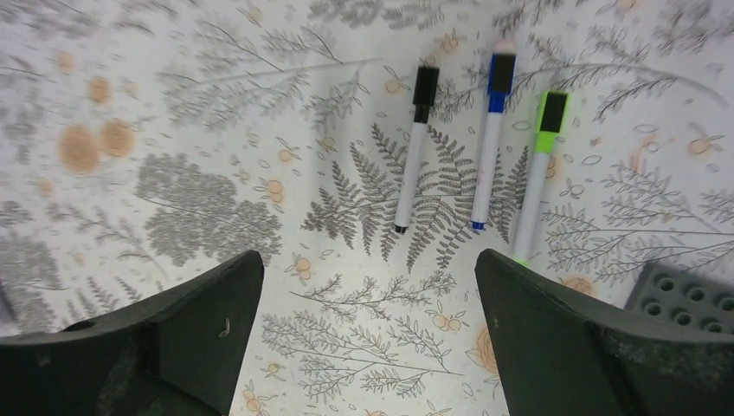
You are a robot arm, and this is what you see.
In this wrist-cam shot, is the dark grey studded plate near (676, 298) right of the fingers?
Yes
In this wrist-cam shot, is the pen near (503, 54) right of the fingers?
Yes
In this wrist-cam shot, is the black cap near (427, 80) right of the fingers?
Yes
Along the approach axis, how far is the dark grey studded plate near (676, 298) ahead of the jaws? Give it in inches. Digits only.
0.7
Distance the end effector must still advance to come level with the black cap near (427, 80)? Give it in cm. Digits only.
12.1
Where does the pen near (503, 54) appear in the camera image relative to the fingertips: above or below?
Above
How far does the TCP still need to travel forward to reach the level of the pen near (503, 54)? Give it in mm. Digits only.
121
